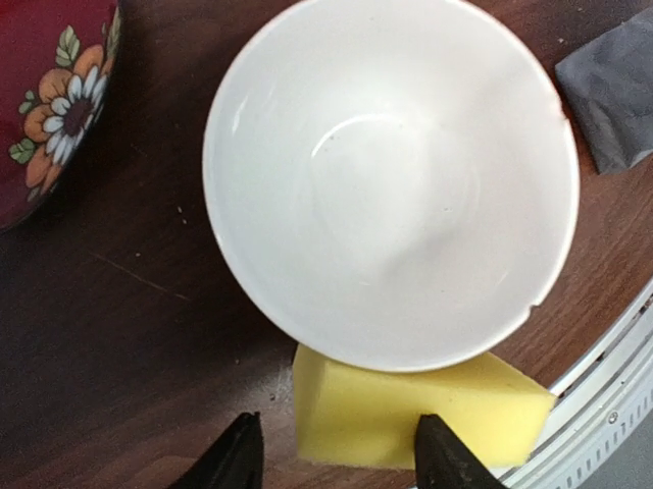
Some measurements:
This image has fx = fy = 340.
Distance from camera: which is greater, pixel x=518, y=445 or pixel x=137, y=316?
Pixel x=137, y=316
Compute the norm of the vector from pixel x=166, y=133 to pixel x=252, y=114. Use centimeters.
7.4 centimetres
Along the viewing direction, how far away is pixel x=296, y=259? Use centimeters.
10.3 centimetres
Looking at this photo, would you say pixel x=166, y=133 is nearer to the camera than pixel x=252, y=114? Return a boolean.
False
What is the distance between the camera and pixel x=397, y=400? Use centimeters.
8.7 centimetres
